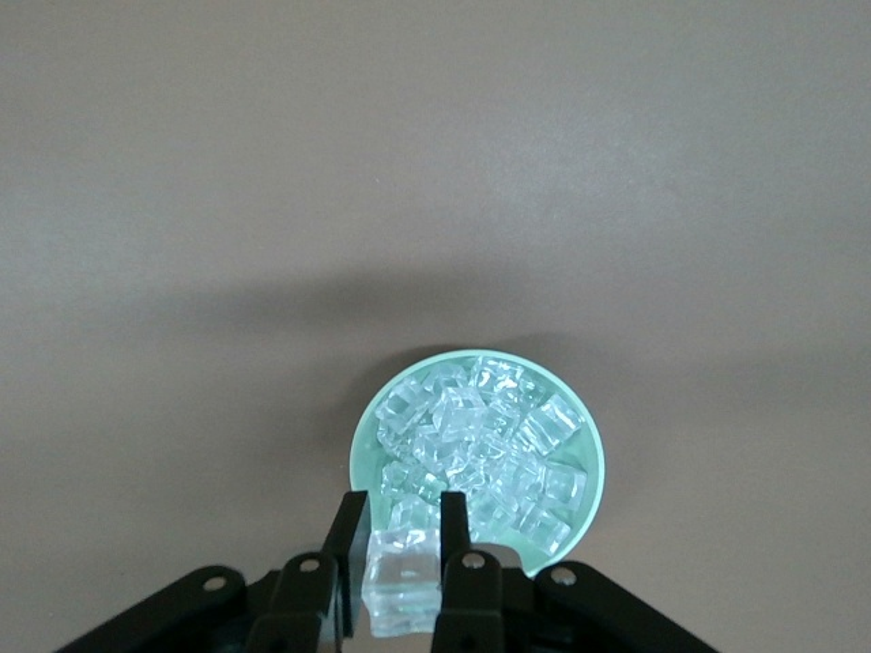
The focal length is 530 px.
- Set the gripper width for the ice seen at 549,425: how wide is it? Tell me briefly.
- Probably around 2.4 cm.
- Give the true size of the ice seen at 549,425 along its longest axis. Tell me briefly.
- About 3.4 cm.
- Can you tell how far the round green bowl seen at 581,452 is from the camera? Tell me briefly.
- 28.1 cm from the camera.
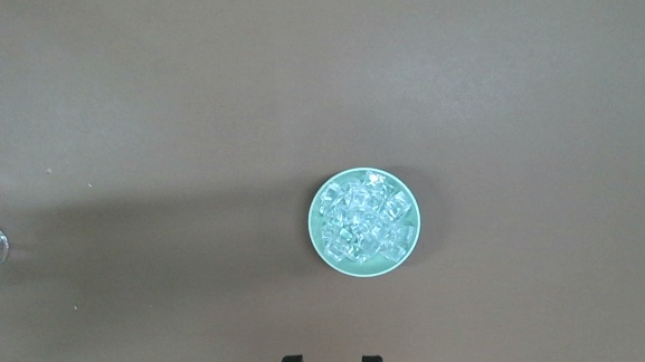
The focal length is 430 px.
- Set the gripper width for the round green bowl seen at 376,265: how wide is it? Tell me briefly.
- Probably around 13.4 cm.
- Can you tell how far the round green bowl seen at 376,265 is from the camera? Tell me briefly.
- 54.0 cm from the camera.
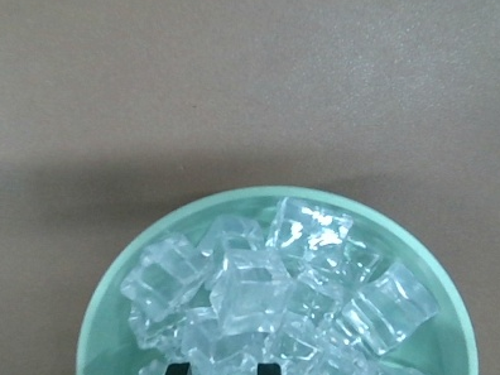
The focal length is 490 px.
- Set the gripper width for the ice cube seen at 254,285: how wide is it? Tell me briefly.
- Probably around 2.7 cm.
- Can you tell how far the round green bowl seen at 442,349 is from the camera? Tell me briefly.
- 16.9 cm from the camera.
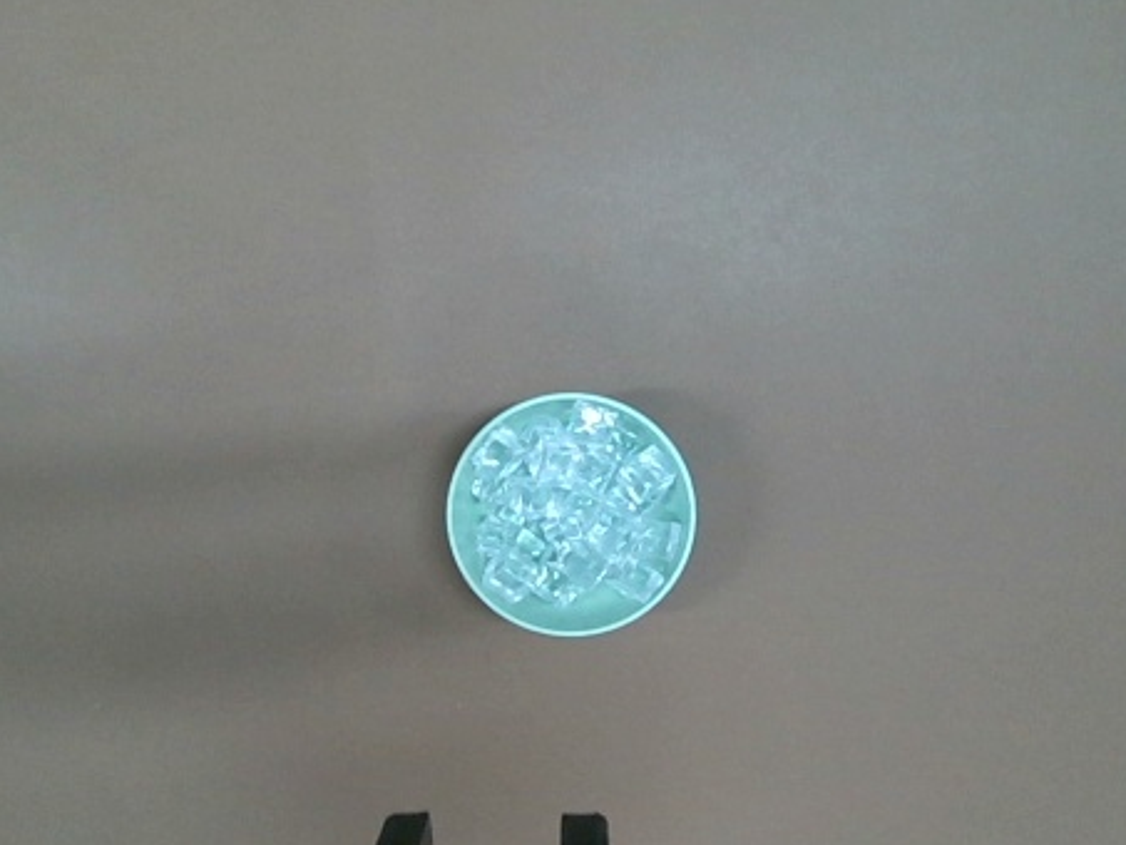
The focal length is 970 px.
- Can you tell how far the round green bowl seen at 605,610 is from the camera? Tell me briefly.
- 53.9 cm from the camera.
